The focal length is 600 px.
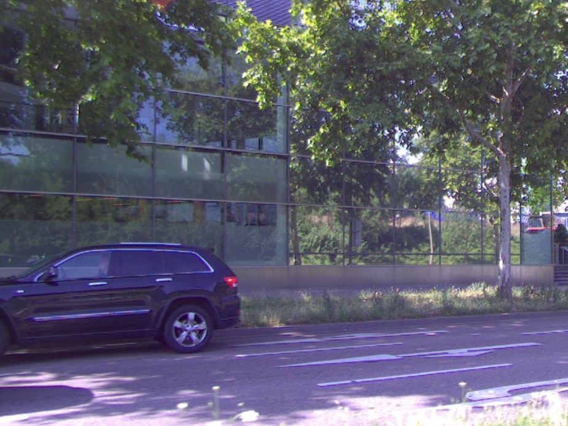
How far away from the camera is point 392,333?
36.5ft

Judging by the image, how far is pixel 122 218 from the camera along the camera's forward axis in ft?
209

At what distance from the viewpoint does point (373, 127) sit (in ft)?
50.9

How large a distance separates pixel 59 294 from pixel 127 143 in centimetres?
955

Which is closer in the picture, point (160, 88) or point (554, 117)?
point (160, 88)

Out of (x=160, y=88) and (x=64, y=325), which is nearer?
(x=64, y=325)

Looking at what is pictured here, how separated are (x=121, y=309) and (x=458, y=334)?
578cm

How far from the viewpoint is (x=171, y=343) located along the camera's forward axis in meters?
10.3

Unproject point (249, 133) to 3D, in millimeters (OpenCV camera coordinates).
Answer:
(-1703, -4021, 32877)

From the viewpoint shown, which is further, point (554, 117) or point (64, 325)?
point (554, 117)

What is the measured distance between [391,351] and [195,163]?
78.0 feet

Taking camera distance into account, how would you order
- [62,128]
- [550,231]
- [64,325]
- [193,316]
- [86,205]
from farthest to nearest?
[86,205], [550,231], [62,128], [193,316], [64,325]

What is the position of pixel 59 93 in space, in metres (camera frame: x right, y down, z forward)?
(-5.31, -2.74, 15.91)

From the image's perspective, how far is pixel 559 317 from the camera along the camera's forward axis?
13507mm

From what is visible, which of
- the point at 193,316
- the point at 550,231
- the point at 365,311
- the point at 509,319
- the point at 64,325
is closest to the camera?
the point at 64,325

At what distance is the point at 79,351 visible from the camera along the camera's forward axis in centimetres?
988

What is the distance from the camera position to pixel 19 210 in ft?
72.3

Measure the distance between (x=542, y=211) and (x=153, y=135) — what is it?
20.0 meters

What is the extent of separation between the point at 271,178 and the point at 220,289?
2461cm

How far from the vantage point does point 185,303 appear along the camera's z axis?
10235 millimetres

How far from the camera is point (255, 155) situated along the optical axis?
30802 mm

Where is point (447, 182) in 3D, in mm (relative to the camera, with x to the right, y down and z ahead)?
(10850, -1977, 39016)

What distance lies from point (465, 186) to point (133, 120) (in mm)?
23232
